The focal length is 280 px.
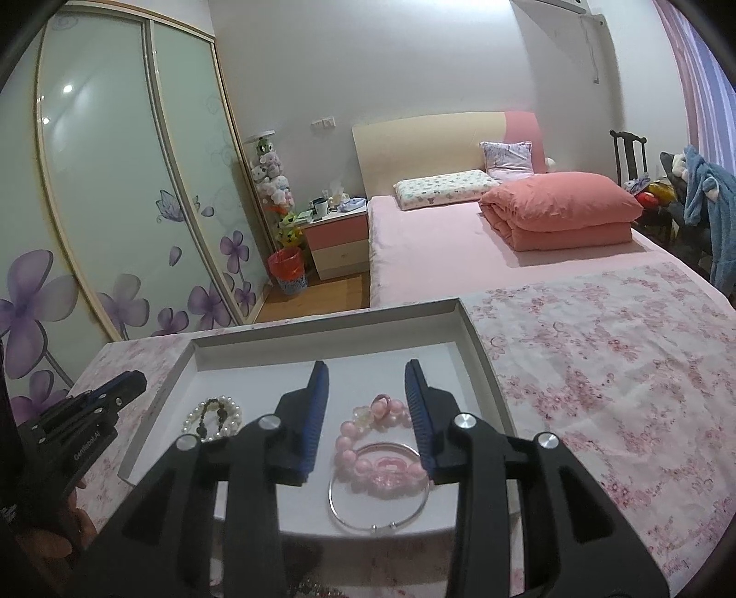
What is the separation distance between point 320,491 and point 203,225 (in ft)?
5.365

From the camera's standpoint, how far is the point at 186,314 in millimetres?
1225

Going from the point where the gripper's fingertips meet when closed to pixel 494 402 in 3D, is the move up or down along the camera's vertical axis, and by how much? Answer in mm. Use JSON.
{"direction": "down", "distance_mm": 37}

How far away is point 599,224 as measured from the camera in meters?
0.840

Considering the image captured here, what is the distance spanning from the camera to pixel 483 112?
164.7 centimetres

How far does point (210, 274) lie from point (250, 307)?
1.454ft

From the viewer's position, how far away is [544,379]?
202 millimetres

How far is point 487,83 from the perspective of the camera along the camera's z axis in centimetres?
155.0

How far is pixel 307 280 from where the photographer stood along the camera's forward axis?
7.109ft

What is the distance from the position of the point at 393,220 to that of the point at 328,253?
0.615m

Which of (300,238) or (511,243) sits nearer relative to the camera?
(511,243)

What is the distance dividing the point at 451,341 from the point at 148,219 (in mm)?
1386

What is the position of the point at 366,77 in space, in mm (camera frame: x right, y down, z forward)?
(1, -1628, 1602)

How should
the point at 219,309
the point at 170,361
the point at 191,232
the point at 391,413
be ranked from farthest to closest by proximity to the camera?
1. the point at 219,309
2. the point at 191,232
3. the point at 170,361
4. the point at 391,413

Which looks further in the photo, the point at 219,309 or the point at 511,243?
the point at 219,309

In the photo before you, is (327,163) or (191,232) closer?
(191,232)

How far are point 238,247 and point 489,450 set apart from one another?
1.993 m

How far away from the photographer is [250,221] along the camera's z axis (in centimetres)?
198.9

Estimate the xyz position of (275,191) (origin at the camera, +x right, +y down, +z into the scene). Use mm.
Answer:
(-660, -788, 1874)

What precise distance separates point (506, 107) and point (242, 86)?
81.77 inches

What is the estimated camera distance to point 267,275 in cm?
216.8

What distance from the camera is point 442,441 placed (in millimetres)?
74

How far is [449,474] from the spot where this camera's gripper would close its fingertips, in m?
0.069

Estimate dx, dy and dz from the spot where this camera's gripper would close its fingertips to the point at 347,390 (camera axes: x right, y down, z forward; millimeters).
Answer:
(-19, 45, 118)

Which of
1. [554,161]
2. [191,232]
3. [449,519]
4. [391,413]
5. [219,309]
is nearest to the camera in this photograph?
[449,519]

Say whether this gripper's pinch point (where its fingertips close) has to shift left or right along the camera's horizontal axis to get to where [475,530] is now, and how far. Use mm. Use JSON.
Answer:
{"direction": "right", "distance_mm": 22}

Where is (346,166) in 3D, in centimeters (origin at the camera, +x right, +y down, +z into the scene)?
(-15.2, -101.5, 197.5)
